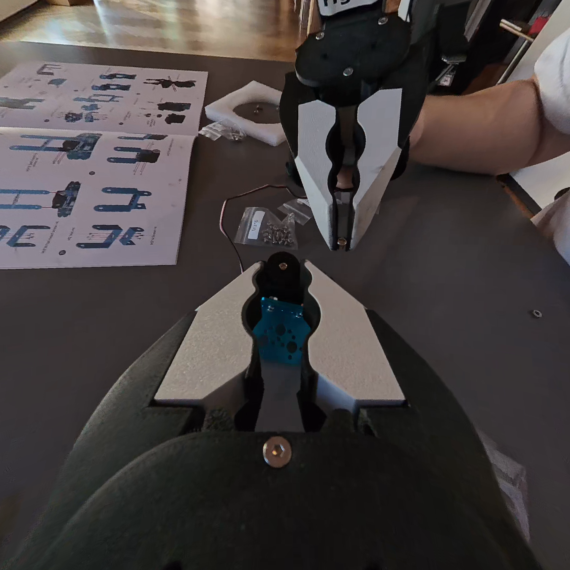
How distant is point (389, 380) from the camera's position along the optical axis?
0.07 meters

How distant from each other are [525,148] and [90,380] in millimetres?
487

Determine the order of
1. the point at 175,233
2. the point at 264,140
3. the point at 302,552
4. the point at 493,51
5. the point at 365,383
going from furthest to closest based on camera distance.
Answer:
the point at 493,51 → the point at 264,140 → the point at 175,233 → the point at 365,383 → the point at 302,552

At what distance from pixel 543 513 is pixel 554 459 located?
3.4cm

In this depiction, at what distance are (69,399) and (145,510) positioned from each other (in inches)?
6.09

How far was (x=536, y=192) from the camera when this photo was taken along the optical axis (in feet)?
6.11

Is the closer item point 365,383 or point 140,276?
point 365,383

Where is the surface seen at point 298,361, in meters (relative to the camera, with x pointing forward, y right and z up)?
(0.165, 0.009, -0.052)

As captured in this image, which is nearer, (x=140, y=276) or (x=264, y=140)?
(x=140, y=276)

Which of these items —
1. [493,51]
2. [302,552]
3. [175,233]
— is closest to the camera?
[302,552]

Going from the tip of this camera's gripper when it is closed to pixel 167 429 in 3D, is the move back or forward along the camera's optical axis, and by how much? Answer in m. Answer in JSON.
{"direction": "back", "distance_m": 0.095}

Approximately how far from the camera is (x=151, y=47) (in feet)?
9.66

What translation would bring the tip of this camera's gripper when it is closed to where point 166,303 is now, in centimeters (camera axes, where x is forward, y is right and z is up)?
(3.4, -9.2, -2.9)

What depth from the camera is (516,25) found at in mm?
2064

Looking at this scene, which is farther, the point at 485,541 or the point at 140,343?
the point at 140,343

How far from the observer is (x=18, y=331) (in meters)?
0.17

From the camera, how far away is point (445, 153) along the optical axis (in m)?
0.28

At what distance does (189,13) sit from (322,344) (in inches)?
230.83

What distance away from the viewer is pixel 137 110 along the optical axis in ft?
1.08

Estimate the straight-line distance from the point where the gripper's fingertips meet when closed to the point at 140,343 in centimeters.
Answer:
11.7

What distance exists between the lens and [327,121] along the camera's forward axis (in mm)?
154

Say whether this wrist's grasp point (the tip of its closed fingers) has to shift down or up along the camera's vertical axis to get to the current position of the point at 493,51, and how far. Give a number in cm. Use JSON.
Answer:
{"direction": "up", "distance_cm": 211.7}

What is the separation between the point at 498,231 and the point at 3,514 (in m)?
0.44

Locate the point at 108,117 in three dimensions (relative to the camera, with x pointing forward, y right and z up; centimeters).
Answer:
(31.2, -23.0, 21.9)

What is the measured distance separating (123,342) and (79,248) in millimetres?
102

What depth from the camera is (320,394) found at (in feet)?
0.23

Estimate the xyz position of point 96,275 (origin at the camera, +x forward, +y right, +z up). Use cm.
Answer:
(19.5, -15.4, 0.8)
